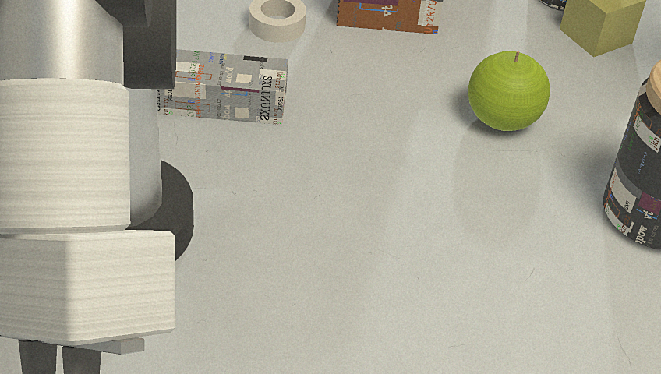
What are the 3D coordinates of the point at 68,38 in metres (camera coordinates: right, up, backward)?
(-0.119, 0.067, -0.496)

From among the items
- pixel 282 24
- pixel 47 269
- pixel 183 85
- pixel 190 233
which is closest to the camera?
pixel 47 269

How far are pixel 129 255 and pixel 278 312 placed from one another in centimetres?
30.6

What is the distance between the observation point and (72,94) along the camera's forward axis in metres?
0.494

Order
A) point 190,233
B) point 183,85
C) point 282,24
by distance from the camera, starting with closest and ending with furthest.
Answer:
point 190,233 → point 183,85 → point 282,24

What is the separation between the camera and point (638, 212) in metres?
0.836

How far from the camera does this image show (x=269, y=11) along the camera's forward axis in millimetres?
1038

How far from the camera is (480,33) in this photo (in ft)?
3.436

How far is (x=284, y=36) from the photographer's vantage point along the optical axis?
1011mm

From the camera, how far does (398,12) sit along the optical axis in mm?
1024

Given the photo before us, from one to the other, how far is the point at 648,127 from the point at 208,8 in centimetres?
44.7

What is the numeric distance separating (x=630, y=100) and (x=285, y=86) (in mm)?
314

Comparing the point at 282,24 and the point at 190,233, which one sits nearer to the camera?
the point at 190,233

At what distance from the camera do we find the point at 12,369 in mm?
733

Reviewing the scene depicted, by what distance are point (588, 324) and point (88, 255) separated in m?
0.442

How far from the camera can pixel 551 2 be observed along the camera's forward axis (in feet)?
3.536

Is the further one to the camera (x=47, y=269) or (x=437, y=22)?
(x=437, y=22)

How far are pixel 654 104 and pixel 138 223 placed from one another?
38.1cm

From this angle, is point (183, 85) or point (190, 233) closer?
point (190, 233)

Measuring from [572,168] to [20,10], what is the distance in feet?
1.797

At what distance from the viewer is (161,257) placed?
503mm

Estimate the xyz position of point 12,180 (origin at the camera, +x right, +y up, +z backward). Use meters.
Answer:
(-0.143, 0.003, -0.493)

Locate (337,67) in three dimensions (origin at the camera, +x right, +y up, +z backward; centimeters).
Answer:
(0.7, 10.9, -99.4)
